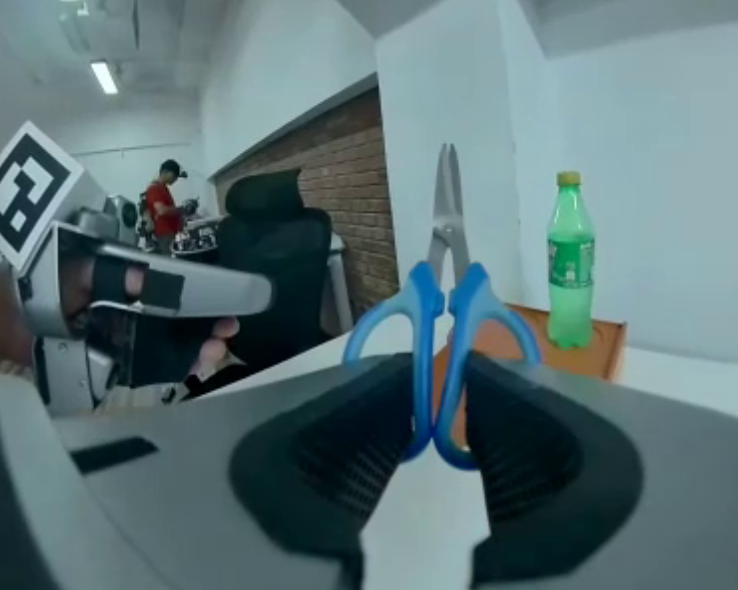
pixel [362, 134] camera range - 1.116 m
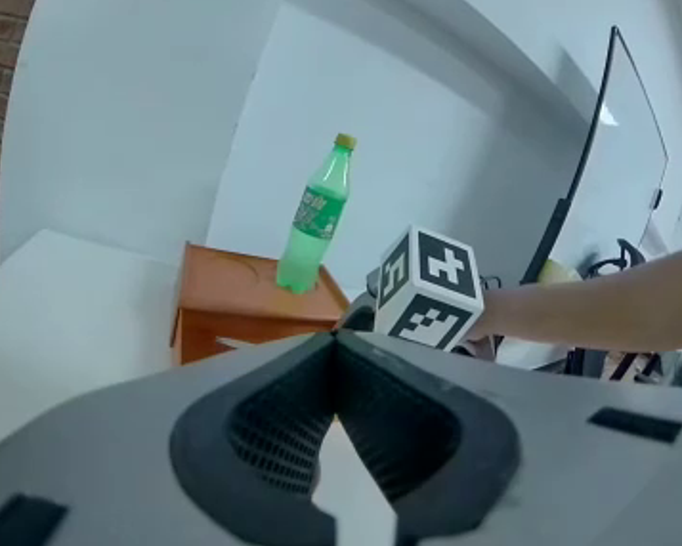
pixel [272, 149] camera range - 0.610 m
